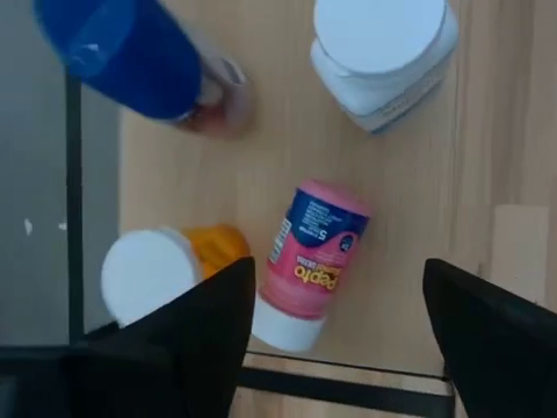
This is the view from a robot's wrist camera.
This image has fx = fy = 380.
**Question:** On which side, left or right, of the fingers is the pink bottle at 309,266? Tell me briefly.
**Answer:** My answer: left.

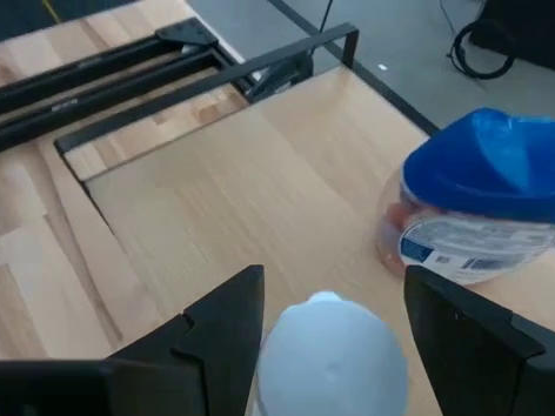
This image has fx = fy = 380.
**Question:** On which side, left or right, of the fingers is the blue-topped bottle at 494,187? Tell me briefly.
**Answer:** My answer: right.

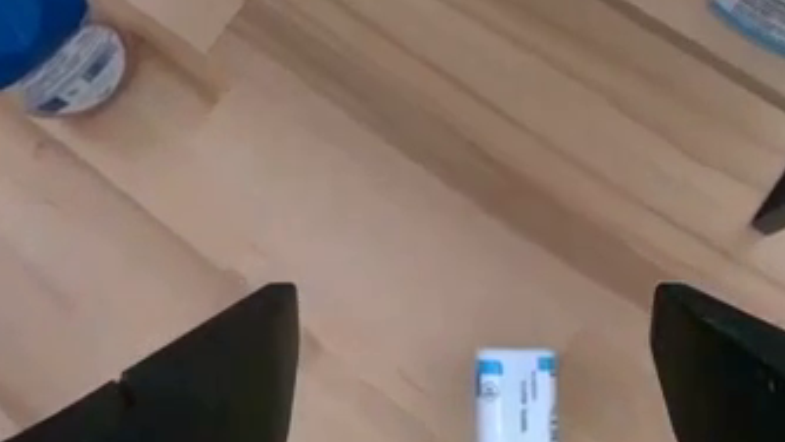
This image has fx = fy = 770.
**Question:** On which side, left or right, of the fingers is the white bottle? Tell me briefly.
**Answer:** My answer: right.

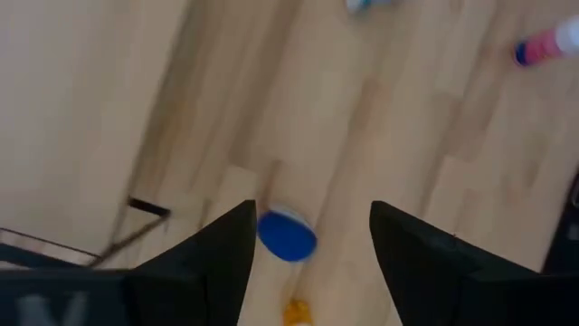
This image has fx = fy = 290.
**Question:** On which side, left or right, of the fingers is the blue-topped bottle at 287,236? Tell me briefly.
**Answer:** My answer: left.

